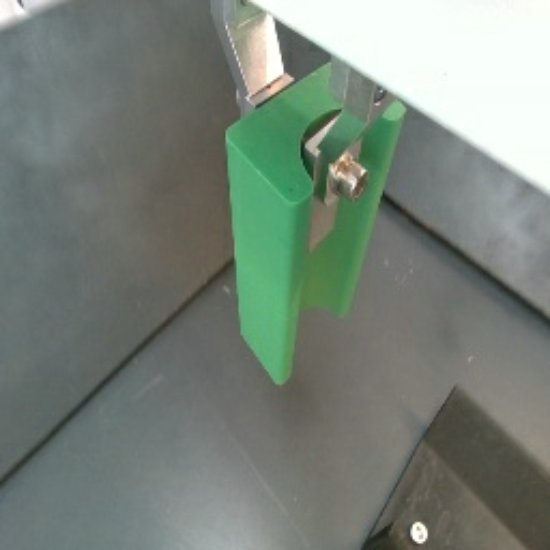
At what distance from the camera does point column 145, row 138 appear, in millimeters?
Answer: 294 mm
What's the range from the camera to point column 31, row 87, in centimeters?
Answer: 25.1 cm
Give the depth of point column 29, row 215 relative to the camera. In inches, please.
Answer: 10.0 in
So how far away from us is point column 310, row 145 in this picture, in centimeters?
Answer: 12.2 cm
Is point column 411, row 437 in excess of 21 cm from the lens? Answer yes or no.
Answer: Yes
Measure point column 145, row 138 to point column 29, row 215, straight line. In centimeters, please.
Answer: 10.1 cm
